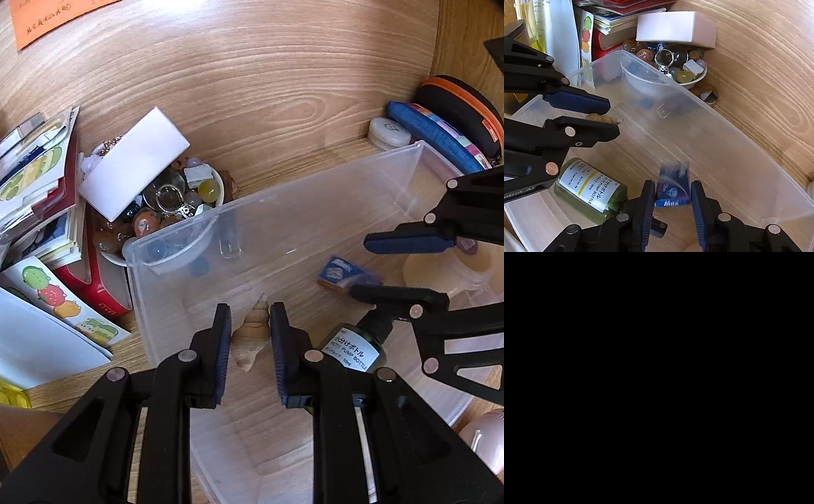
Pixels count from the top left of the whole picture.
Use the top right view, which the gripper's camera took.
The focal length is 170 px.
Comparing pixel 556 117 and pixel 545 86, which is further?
pixel 556 117

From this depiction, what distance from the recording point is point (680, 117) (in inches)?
6.18

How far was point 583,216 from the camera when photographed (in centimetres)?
12.9

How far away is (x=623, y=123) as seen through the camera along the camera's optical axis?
19.5cm

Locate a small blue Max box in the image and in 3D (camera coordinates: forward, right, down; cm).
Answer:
(672, 187), at (11.7, 1.0, 4.5)

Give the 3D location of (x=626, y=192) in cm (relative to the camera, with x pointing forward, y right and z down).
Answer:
(12.2, -2.6, 5.1)

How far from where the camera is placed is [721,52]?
198 mm

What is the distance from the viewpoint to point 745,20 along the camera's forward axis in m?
0.150

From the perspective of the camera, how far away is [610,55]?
150 millimetres

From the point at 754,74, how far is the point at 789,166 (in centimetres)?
15.4

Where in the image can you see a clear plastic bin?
[728,139]

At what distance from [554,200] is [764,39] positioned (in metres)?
0.290

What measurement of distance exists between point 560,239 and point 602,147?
0.415 ft

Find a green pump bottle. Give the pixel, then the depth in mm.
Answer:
(590,190), 105 mm

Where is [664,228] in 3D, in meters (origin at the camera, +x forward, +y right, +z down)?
(0.111, 0.003, 0.078)

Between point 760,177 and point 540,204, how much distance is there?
0.709 feet

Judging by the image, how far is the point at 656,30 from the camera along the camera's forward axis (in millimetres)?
158

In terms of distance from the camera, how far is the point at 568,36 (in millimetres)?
172

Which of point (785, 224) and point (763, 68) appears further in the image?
point (763, 68)

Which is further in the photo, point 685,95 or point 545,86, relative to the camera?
point 685,95
